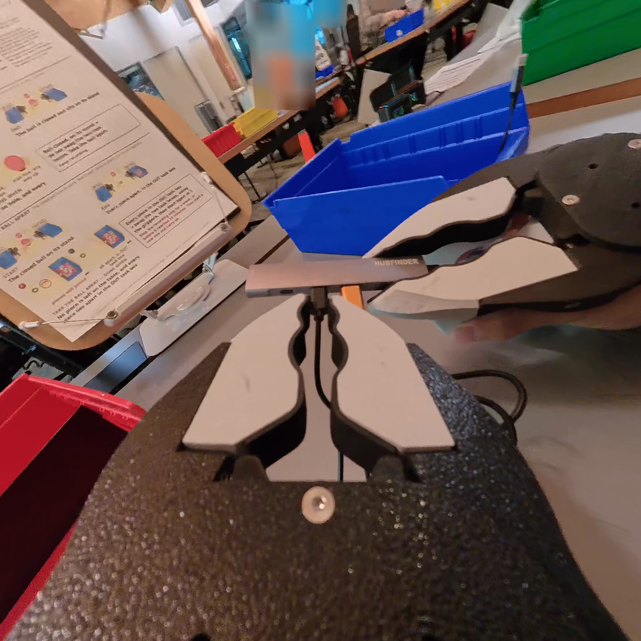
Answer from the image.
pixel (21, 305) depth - 31.7 centimetres
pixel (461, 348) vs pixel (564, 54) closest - pixel (461, 348)
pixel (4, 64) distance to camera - 33.8 centimetres
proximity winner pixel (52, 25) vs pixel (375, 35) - pixel (52, 25)
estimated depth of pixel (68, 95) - 35.6 centimetres
